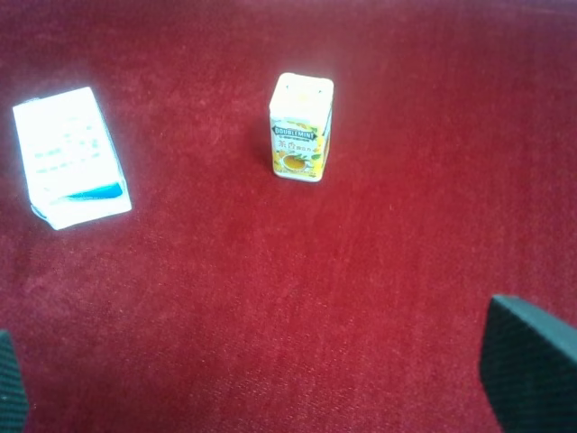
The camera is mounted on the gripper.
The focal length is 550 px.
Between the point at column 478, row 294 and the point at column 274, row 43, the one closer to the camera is the point at column 478, row 294.
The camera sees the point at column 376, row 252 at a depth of 417 millimetres.
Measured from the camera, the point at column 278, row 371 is 368 millimetres away.
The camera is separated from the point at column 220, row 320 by 387 millimetres.
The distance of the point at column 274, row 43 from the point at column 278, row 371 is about 332 millimetres.
